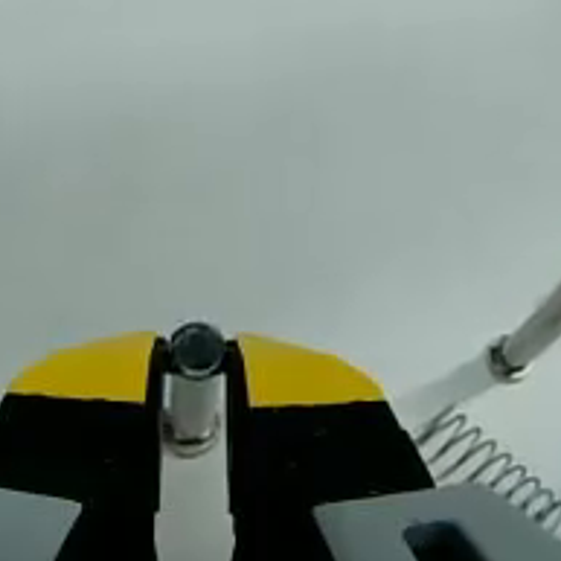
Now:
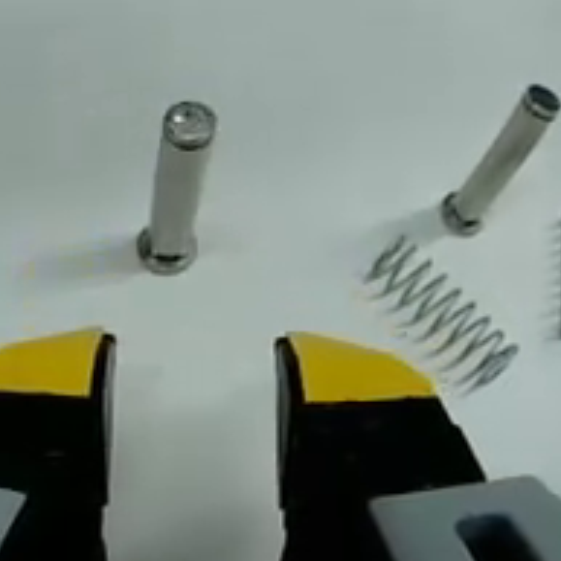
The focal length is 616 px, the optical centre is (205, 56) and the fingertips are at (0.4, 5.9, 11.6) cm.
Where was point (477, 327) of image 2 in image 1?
[523, 487]
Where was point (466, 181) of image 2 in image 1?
[515, 334]
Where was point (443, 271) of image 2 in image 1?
[489, 435]
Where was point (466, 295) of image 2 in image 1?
[513, 456]
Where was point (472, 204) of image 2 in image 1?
[520, 353]
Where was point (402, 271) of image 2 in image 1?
[446, 439]
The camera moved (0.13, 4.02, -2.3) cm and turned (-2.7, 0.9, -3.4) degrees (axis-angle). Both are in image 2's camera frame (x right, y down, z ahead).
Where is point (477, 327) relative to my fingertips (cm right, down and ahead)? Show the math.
In image 1: (523, 487)
Lens distortion: too large to triangulate
Depth by eye ~ 16.0 cm
Right of the camera ~ 8.2 cm
Down from the camera ~ 8.2 cm
From the fingertips = (right, down, depth) - fingertips = (8.2, 8.2, 16.0) - (0.4, 5.9, 11.6) = (7.8, 2.3, 4.4) cm
Would closing now pinch that exact spot? no
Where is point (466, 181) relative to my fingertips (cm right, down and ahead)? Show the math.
In image 1: (515, 334)
Lens distortion: too large to triangulate
Depth by eye ~ 18.4 cm
Right of the camera ~ 8.5 cm
Down from the camera ~ 4.0 cm
From the fingertips = (right, down, depth) - fingertips = (8.5, 4.0, 18.4) - (0.4, 5.9, 11.6) = (8.1, -1.9, 6.8) cm
Would closing now pinch that exact spot? no
